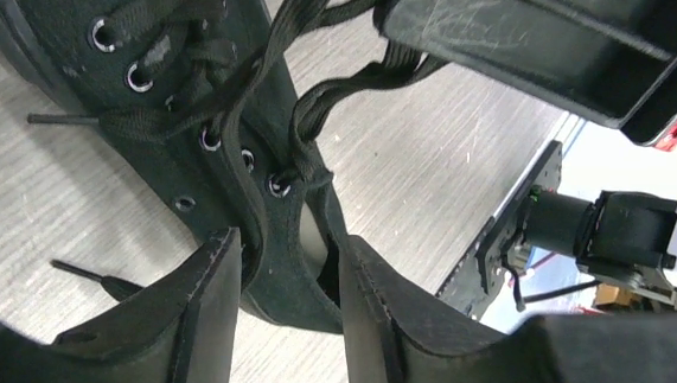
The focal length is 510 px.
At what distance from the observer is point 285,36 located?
0.13 meters

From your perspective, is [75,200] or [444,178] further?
[444,178]

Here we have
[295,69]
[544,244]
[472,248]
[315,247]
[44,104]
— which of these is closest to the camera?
[44,104]

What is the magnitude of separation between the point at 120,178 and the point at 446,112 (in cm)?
26.6

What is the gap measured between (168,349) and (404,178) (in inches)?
12.29

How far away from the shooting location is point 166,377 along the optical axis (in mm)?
66

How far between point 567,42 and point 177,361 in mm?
137

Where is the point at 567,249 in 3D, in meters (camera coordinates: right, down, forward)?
(0.230, 0.058, 0.539)

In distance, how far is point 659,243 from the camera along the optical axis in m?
0.47

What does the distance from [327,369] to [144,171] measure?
237mm

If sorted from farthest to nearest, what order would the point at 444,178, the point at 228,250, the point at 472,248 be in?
the point at 472,248, the point at 444,178, the point at 228,250

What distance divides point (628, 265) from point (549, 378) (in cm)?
51.8

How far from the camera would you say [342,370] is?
37.2 cm

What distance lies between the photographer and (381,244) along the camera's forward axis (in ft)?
1.21

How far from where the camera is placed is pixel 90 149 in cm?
18.4

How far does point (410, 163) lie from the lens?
37.2 centimetres

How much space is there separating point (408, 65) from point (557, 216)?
44.3 cm

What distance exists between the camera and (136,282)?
0.21 m

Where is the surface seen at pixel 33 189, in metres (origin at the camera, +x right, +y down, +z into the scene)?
(-0.107, -0.001, 0.171)

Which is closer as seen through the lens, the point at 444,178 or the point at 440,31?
the point at 440,31

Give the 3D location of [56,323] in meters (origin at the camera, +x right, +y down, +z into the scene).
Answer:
(-0.109, 0.051, 0.190)

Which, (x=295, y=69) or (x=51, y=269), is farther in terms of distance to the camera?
(x=295, y=69)

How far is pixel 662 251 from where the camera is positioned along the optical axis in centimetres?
47.0
